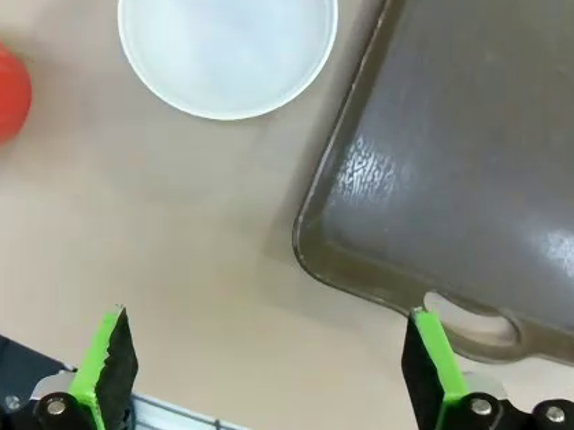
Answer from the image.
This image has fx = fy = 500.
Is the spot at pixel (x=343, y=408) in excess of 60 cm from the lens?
nope
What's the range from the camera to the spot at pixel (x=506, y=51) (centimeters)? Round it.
about 30 cm
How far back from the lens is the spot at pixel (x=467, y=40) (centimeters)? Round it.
about 30 cm
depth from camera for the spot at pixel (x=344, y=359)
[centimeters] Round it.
about 33 cm
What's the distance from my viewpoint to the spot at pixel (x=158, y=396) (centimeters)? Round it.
about 32 cm
